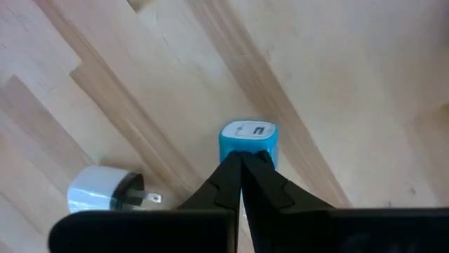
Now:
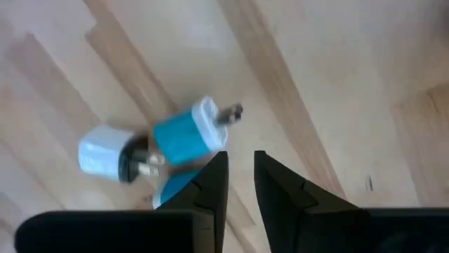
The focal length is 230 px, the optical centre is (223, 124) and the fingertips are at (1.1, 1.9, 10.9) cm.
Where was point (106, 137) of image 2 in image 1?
[97, 178]
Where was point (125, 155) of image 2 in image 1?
[117, 197]
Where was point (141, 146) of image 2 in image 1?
[136, 185]
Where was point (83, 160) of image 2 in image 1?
[72, 204]
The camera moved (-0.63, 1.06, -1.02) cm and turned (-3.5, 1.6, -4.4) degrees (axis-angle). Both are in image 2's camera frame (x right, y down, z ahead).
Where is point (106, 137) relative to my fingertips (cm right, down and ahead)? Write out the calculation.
In image 1: (97, 178)
Lens distortion: small
Without the rotation = (97, 178) rotated by (3.5, -1.6, 4.4) degrees = (87, 154)
Disparity in x = 87 − 106 = -19 px
Pixels from centre = 87 − 223 = -136 px
Depth = (focal length × move right − pixels from centre × move ahead) ÷ disparity = (230 × (-0.63) − (-136) × (-1.02)) ÷ (-19) = (-144.9 − 138.72) ÷ (-19) = -283.62 ÷ (-19) = 14.9 cm
Right of the camera = (x − centre x) × depth ÷ focal length = (106 − 223) × 14.9 ÷ 230 = -7.6 cm
Down from the camera = (y − centre y) × depth ÷ focal length = (137 − 124) × 14.9 ÷ 230 = 0.8 cm
Offset = (right, down, depth) − fingertips = (-7.6, 0.8, 14.9) − (1.1, 1.9, 10.9) = (-8.7, -1.1, 4.0) cm
Is that point where the fingertips would close? no
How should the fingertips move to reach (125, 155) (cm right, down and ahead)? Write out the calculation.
In image 1: (117, 197)
Lens distortion: small
Without the rotation = (117, 197) rotated by (3.5, -1.6, 4.4) degrees = (106, 174)
Disparity in x = 106 − 125 = -19 px
Pixels from centre = 106 − 223 = -117 px
Depth = (focal length × move right − pixels from centre × move ahead) ÷ disparity = (230 × (-0.63) − (-117) × (-1.02)) ÷ (-19) = (-144.9 − 119.34) ÷ (-19) = -264.24 ÷ (-19) = 13.9 cm
Right of the camera = (x − centre x) × depth ÷ focal length = (125 − 223) × 13.9 ÷ 230 = -5.9 cm
Down from the camera = (y − centre y) × depth ÷ focal length = (155 − 124) × 13.9 ÷ 230 = 1.9 cm
Offset = (right, down, depth) − fingertips = (-5.9, 1.9, 13.9) − (1.1, 1.9, 10.9) = (-7.0, 0.0, 3.0) cm
Is that point where the fingertips would close? no
